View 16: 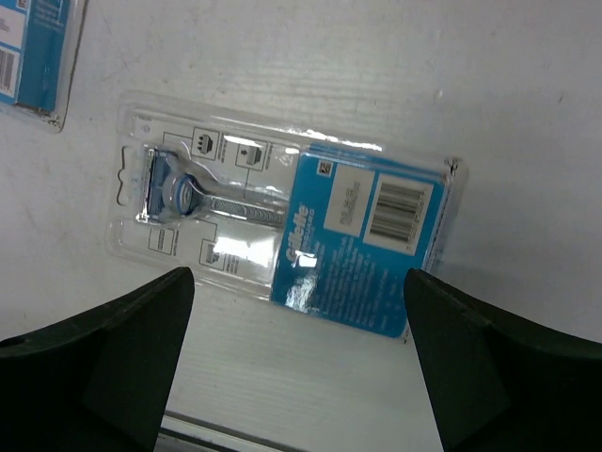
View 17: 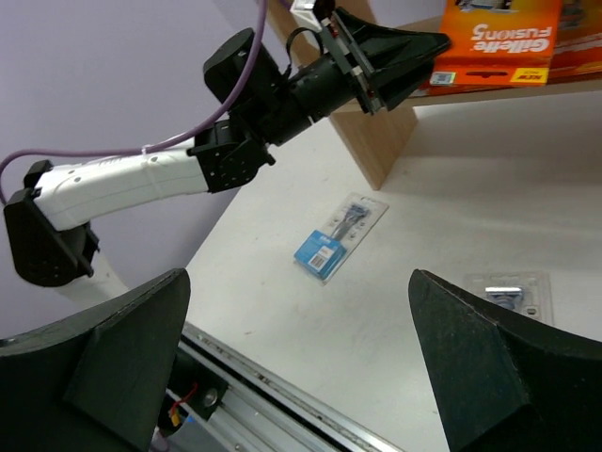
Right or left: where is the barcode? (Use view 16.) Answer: right
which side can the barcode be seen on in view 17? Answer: right
